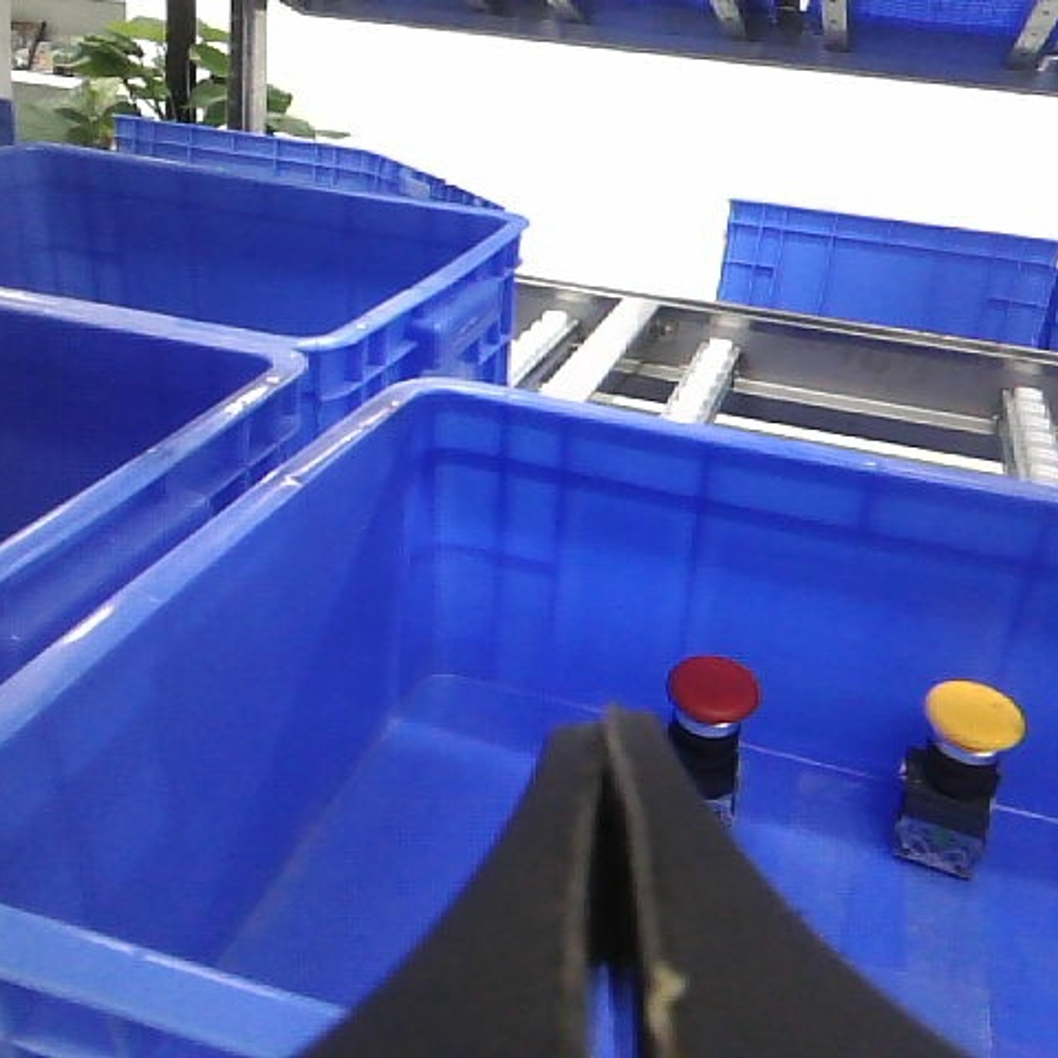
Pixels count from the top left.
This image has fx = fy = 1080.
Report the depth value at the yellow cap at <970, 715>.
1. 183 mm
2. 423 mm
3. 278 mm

2

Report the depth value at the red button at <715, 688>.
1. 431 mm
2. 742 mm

1

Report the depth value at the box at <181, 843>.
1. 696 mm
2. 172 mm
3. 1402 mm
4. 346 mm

4

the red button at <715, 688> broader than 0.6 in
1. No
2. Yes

2

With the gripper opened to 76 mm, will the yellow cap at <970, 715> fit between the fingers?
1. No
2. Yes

2

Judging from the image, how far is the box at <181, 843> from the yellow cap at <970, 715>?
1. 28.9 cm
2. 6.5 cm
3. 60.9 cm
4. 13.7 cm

1

